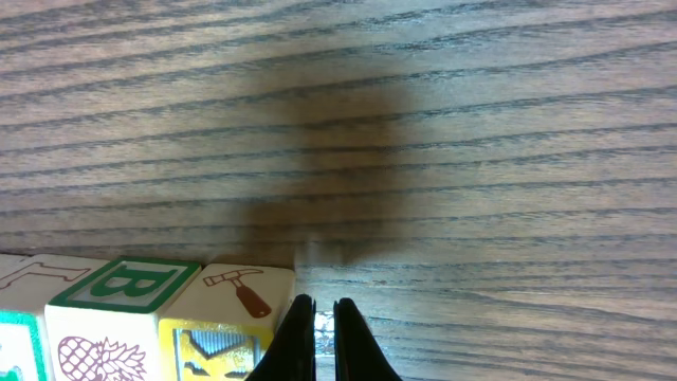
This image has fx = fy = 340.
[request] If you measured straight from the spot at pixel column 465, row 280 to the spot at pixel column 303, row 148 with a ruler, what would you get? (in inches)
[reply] ~2.6 inches
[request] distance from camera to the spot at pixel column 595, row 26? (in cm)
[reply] ~9.1 centimeters
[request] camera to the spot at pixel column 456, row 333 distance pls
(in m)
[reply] ~0.115 meters
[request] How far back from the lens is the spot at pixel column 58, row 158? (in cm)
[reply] ~10.9 centimeters
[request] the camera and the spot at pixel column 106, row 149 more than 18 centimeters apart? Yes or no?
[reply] No
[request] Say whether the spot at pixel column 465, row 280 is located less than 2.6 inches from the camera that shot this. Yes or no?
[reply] No
